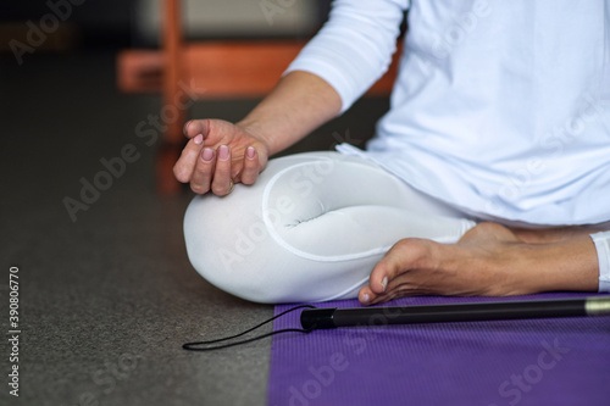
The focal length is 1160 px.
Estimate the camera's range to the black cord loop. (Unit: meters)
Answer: 1.21 metres.
